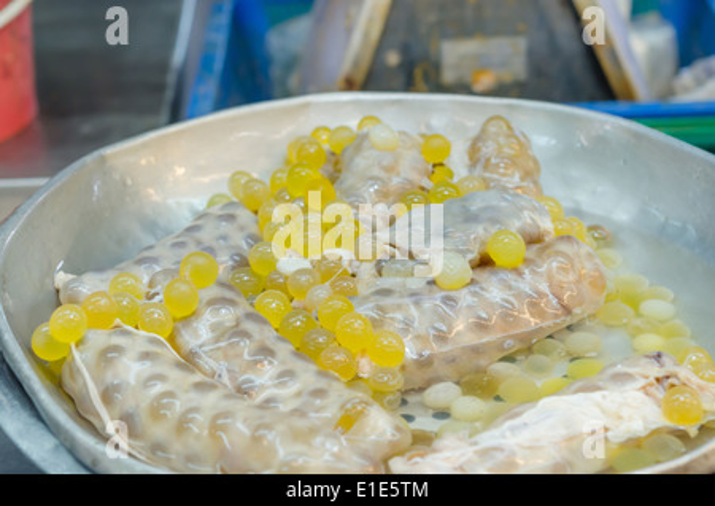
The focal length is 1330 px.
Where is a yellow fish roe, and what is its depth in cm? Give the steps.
Position in the image: (682, 406)
Edges: (664, 395), (701, 420)
Span in pixels = √((701 - 664)² + (420 - 395)²) = 45 px
Physical span ≈ 1.5 cm
Depth = focal length × physical span / span in pixels = 1330 × 1.5 / 45 = 44.3 cm
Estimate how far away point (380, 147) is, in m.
0.59
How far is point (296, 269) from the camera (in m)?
0.53
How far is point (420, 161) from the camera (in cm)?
60.1
